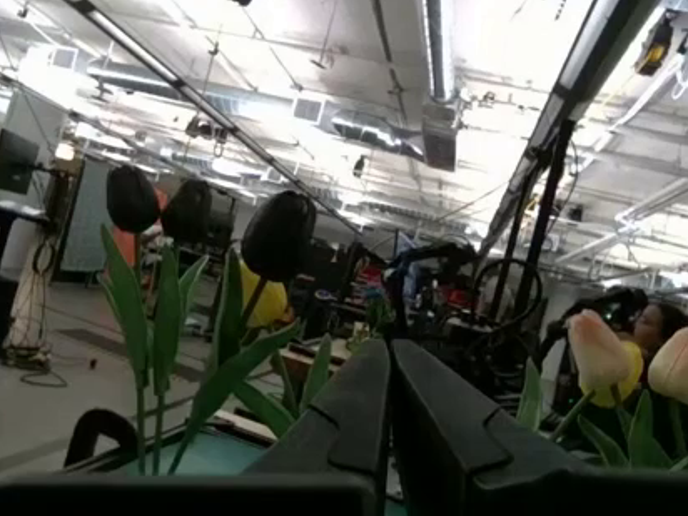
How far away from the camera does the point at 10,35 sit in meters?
5.177

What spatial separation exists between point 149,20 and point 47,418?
360.5 cm

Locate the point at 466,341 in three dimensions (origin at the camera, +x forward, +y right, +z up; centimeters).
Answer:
(67.7, 15.4, -10.5)

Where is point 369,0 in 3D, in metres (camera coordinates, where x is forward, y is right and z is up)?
(3.801, 0.178, 1.786)

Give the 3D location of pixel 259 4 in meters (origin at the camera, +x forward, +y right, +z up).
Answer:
(4.174, -0.646, 1.937)

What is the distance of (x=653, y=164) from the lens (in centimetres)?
460.4

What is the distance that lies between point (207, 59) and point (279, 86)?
73.1 centimetres

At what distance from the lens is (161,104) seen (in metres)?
5.592

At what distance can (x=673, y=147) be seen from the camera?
169.59 inches

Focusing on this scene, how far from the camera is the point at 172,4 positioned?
14.755 feet

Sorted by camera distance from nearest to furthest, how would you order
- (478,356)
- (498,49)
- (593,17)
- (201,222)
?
(201,222), (478,356), (593,17), (498,49)

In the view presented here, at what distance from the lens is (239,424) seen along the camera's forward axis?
88.5cm

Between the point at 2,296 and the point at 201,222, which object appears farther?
the point at 2,296

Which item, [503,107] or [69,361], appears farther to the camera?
[503,107]

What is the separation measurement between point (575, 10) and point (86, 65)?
15.478 feet

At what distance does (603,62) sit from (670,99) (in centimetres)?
186.5

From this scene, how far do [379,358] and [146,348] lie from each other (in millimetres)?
309

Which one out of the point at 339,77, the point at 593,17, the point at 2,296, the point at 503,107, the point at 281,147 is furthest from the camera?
the point at 281,147

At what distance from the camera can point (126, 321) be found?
364 mm

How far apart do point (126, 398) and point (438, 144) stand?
11.498ft

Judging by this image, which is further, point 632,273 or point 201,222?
point 632,273

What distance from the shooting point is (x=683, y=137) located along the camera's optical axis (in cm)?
416.8

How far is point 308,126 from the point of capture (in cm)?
567.0
